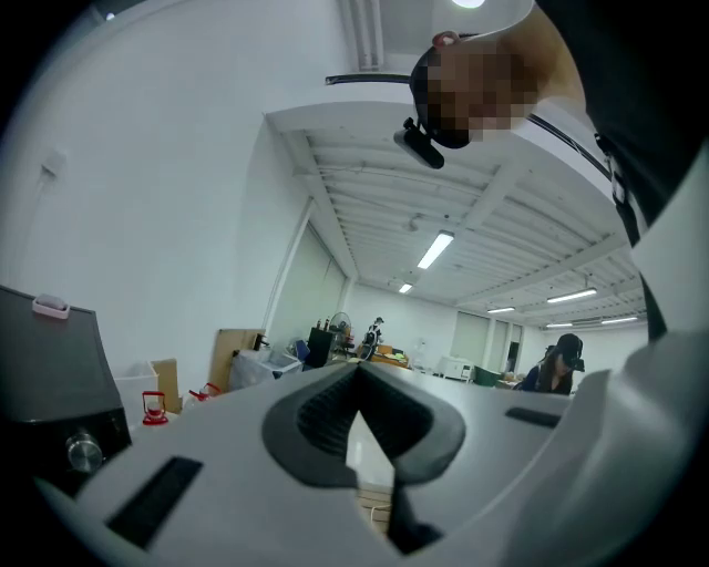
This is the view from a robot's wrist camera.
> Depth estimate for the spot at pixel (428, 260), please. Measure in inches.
95 in.
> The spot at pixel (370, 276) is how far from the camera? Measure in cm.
530 cm.
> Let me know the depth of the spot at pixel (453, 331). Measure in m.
5.08 m.
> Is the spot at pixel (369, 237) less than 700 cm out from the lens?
Yes.
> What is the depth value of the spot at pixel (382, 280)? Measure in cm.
539 cm.
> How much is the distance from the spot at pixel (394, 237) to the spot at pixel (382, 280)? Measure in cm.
278 cm.
